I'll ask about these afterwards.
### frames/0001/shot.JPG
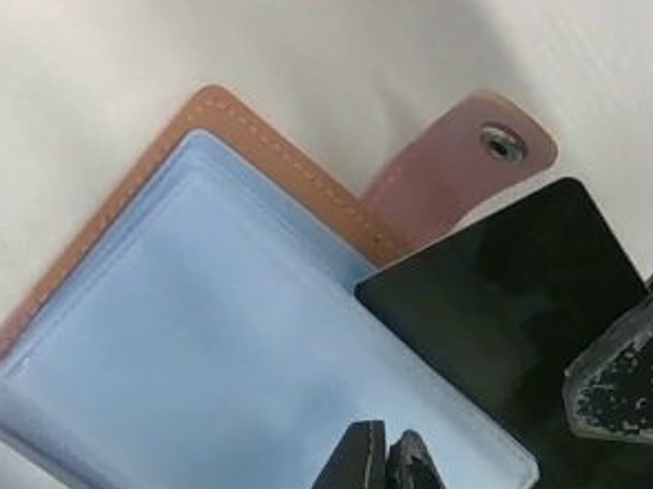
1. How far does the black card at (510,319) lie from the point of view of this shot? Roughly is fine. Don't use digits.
Sixteen centimetres
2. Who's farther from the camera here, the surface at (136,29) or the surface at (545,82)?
The surface at (545,82)
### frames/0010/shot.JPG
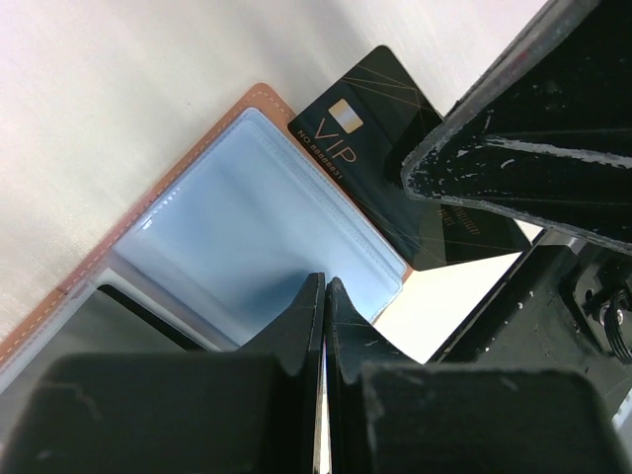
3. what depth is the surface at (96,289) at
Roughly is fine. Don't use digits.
Twelve centimetres
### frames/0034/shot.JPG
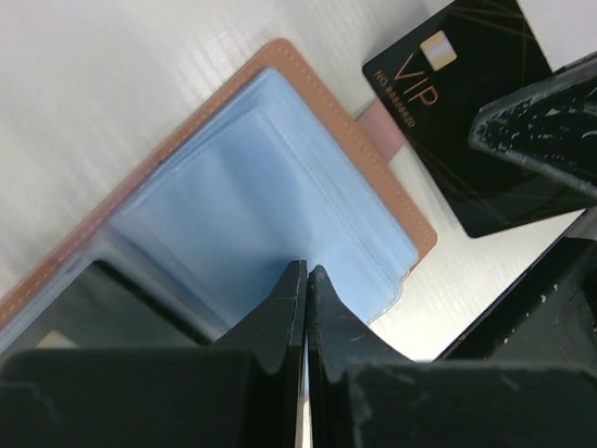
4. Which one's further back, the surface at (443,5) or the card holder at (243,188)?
The surface at (443,5)
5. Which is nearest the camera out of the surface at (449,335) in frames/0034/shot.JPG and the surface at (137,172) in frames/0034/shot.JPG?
The surface at (137,172) in frames/0034/shot.JPG
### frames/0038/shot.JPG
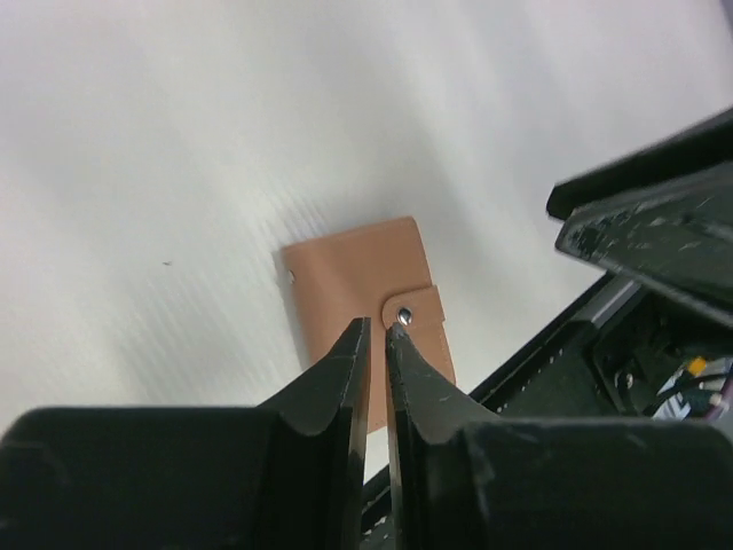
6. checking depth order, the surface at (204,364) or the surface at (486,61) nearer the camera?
The surface at (204,364)
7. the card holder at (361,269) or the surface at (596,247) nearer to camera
The surface at (596,247)
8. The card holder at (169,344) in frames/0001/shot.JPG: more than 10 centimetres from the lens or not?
Yes
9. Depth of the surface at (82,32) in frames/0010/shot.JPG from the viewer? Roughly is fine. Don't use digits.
Twelve centimetres
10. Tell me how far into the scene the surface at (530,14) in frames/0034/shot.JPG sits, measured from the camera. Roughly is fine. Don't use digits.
Nineteen centimetres
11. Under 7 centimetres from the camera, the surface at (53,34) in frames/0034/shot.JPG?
No
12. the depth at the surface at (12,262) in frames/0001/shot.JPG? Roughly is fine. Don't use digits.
Seventeen centimetres
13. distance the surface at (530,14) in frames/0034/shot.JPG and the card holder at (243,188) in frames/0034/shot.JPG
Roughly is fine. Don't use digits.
Sixteen centimetres
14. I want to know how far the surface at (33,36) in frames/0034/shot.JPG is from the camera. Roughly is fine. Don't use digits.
Twelve centimetres
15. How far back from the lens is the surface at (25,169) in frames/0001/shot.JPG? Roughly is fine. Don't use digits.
Eighteen centimetres
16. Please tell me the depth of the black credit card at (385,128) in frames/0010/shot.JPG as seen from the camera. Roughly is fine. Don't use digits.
Thirteen centimetres
